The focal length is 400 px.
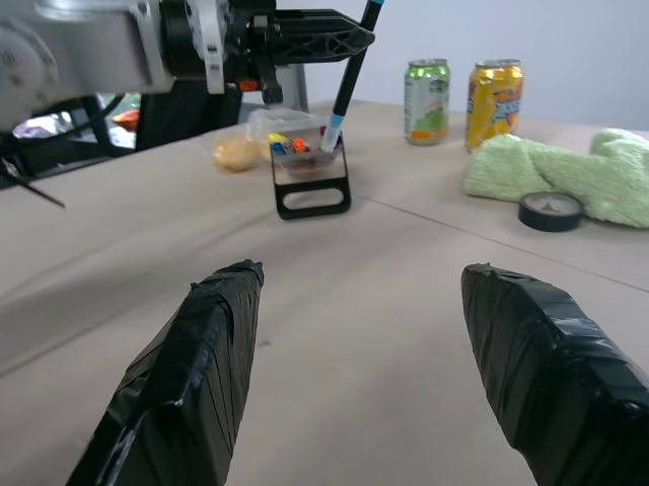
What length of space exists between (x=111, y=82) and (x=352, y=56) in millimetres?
159

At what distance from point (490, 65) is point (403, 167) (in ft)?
0.501

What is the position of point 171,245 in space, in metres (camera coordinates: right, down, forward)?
(-0.142, 0.003, 0.383)

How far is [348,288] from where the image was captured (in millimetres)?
297

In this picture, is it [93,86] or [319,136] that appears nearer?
[93,86]

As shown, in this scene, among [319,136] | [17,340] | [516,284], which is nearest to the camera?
[516,284]

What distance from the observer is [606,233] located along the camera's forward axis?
327 millimetres

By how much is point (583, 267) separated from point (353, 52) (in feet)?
0.745

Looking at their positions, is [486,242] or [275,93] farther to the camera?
[486,242]

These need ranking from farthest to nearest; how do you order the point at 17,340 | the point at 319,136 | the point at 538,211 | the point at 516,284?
1. the point at 319,136
2. the point at 538,211
3. the point at 17,340
4. the point at 516,284

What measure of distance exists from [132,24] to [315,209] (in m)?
0.218

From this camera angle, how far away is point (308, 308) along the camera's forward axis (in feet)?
0.924

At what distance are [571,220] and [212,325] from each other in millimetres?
350

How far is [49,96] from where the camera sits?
233 mm

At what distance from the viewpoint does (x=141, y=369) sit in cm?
6.1

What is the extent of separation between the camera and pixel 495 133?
483 millimetres

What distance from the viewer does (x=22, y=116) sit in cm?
23.3

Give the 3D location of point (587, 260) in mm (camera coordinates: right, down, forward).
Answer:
(199, 14, 298)

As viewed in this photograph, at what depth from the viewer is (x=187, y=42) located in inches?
9.63

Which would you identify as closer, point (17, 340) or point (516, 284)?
point (516, 284)

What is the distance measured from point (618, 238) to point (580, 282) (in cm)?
7.7

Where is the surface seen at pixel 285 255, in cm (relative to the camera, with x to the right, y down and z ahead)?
(-3.0, 1.2, 34.7)

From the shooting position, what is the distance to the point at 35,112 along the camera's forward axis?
24.0 cm
